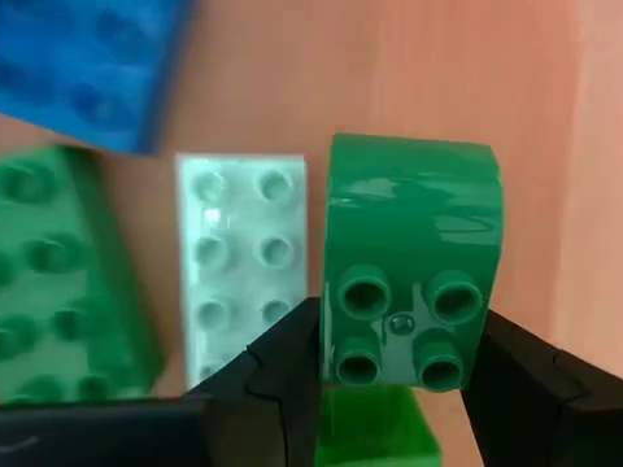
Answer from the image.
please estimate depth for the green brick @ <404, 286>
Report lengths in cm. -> I'd say 7.3cm.
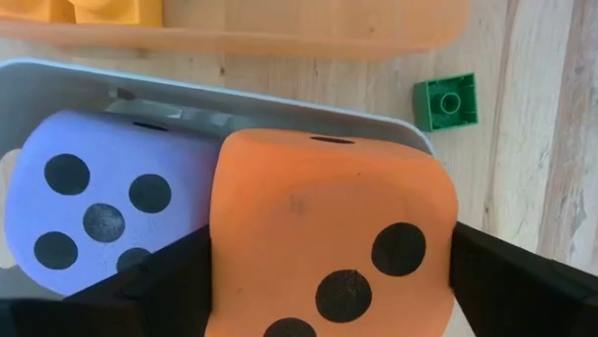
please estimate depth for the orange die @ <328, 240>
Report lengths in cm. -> I'd say 8.6cm.
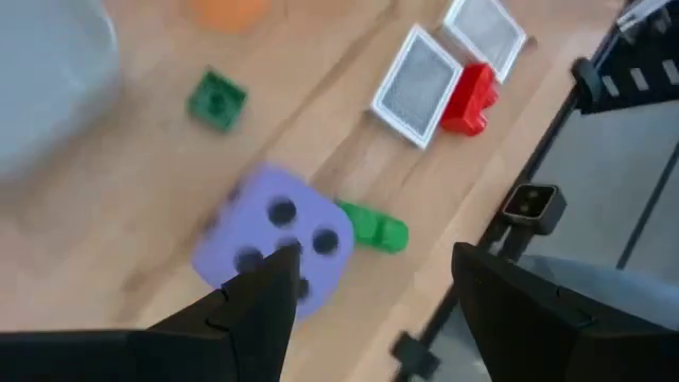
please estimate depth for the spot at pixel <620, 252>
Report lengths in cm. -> I'd say 195.9cm.
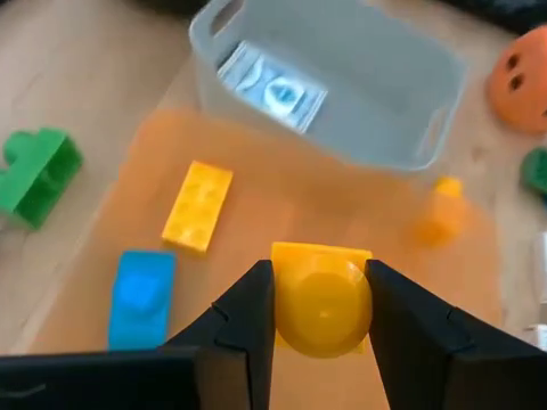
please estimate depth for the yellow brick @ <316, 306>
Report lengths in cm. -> I'd say 9.2cm.
